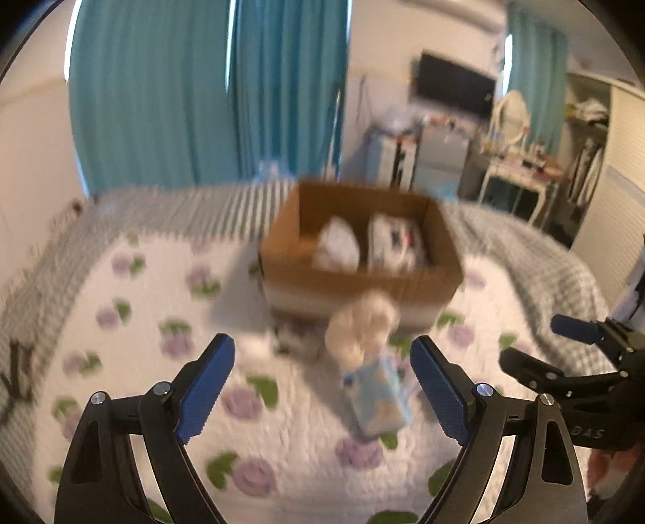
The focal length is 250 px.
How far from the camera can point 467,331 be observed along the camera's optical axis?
0.972 ft

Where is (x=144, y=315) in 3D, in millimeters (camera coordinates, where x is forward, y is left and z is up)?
(286, 249, -64)

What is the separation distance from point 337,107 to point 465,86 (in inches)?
43.36

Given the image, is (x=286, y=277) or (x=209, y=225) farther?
(x=209, y=225)

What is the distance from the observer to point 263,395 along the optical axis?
23.7 cm

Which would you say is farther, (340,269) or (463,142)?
(463,142)

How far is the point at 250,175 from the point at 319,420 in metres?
2.170

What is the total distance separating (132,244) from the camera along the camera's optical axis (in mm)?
365

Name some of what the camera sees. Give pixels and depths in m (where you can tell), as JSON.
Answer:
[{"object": "patterned tissue pack", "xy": [397, 241], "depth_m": 0.331}, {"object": "grey checked blanket", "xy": [544, 262]}, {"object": "white sock", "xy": [336, 246], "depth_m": 0.306}, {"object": "light blue packet", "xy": [377, 396], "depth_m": 0.196}, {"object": "brown cardboard box", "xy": [363, 282], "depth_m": 0.229}, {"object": "flowered white quilt", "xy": [133, 322], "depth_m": 0.273}]

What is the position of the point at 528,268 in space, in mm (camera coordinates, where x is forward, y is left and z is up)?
(366, -416, 5)

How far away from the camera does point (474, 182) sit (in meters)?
1.675

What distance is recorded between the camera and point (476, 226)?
494mm

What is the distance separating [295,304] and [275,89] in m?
2.024

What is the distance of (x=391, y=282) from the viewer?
225 mm

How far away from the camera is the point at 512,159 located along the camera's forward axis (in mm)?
1415

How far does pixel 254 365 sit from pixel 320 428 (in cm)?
9.9

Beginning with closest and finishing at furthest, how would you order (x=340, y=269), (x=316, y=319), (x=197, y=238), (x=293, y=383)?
(x=340, y=269), (x=293, y=383), (x=316, y=319), (x=197, y=238)

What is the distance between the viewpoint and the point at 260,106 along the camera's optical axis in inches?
65.70
